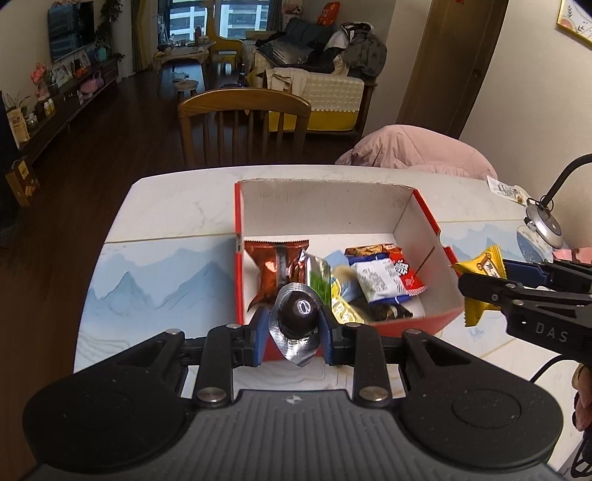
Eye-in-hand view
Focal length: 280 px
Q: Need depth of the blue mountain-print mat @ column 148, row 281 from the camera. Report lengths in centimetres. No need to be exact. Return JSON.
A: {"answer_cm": 36}
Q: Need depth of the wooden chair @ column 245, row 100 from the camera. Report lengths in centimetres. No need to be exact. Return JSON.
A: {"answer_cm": 83}
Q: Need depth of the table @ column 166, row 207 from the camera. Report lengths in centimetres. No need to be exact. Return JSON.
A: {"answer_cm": 46}
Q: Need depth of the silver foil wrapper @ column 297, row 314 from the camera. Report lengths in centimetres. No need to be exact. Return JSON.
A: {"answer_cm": 15}
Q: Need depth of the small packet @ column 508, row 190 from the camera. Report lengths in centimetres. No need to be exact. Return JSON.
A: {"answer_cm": 69}
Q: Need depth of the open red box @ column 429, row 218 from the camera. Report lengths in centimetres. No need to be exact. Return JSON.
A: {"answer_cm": 37}
